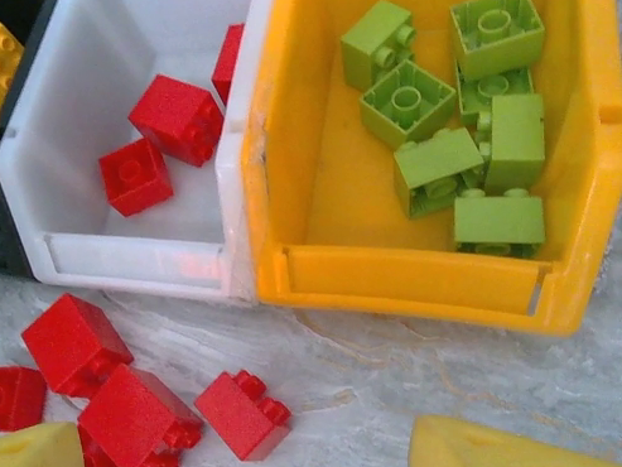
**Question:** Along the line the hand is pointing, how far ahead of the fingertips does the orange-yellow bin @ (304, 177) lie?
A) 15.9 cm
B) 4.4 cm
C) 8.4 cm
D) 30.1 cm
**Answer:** A

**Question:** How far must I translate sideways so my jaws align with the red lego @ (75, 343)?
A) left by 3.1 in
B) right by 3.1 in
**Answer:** A

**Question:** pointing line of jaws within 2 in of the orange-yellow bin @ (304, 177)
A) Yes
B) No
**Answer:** A

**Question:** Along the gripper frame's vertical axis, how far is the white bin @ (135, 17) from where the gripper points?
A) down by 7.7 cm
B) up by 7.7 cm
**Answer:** B

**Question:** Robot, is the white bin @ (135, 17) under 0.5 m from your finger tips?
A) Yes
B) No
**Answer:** A

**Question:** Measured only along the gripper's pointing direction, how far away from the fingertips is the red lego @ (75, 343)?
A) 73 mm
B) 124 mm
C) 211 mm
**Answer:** B

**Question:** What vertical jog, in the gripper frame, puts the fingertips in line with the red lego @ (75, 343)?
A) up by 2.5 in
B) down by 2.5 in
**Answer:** B

